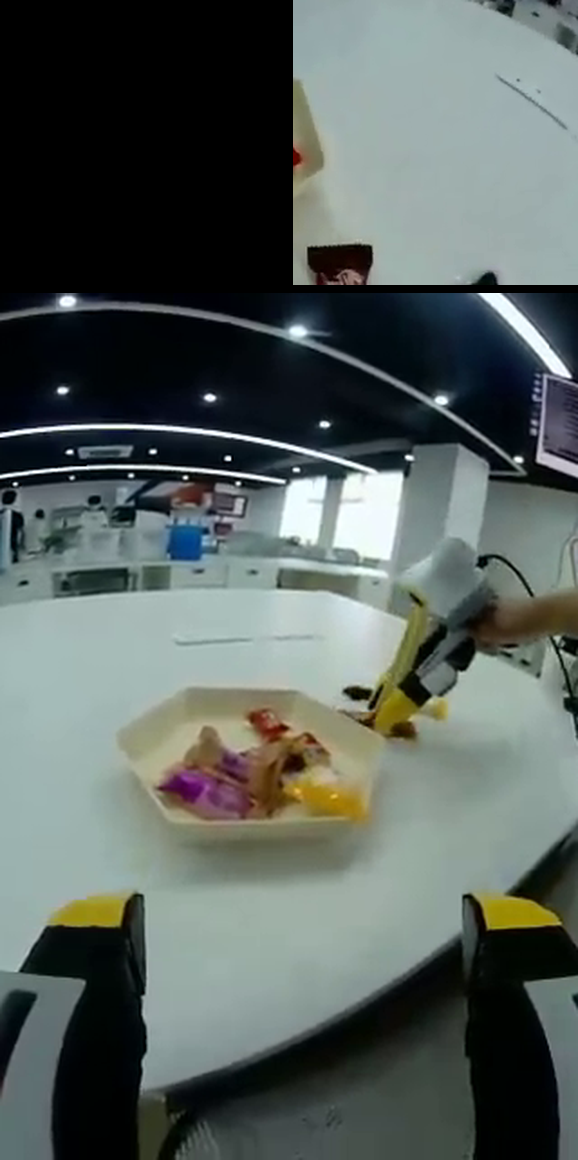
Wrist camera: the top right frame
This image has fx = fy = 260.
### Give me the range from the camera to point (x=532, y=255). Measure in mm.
174

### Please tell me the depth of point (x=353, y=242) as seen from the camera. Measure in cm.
14.5

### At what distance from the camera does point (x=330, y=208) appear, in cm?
15.8

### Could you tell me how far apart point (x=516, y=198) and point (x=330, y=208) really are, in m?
0.148

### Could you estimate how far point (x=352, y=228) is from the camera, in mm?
152

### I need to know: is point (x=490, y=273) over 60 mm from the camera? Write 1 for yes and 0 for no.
1

